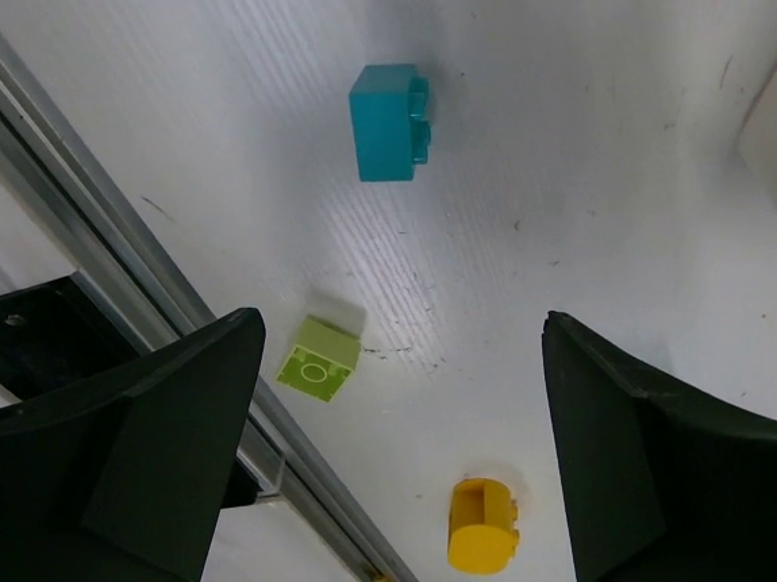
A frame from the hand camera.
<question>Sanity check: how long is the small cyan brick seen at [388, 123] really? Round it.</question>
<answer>Lengthwise, the small cyan brick seen at [388, 123] comes in at around 4 cm.</answer>
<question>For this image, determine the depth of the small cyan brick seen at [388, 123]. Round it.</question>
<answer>Along the camera's viewing axis, the small cyan brick seen at [388, 123] is 17 cm out.</answer>
